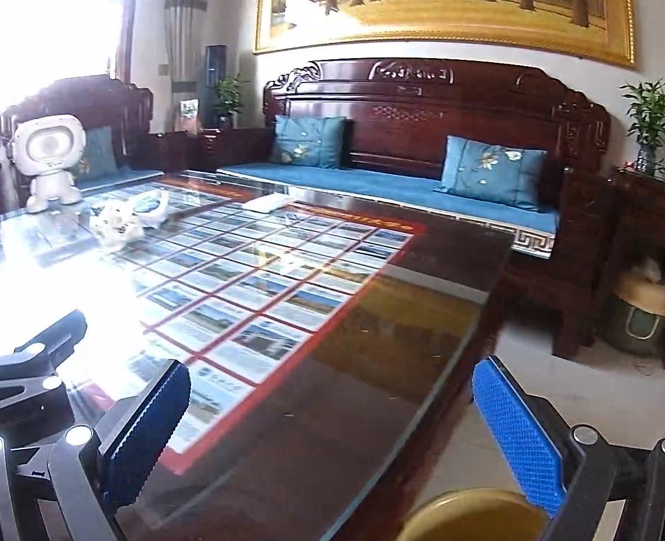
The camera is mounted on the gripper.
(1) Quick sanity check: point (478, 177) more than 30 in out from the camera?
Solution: yes
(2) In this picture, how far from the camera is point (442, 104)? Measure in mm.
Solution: About 1668 mm.
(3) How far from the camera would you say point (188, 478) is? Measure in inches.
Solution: It's about 8.3 in away.
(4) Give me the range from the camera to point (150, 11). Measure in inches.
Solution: I'd estimate 74.6 in.
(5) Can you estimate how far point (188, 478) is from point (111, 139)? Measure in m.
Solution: They're about 2.396 m apart.
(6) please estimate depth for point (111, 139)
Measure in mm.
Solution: 1911 mm, roughly.
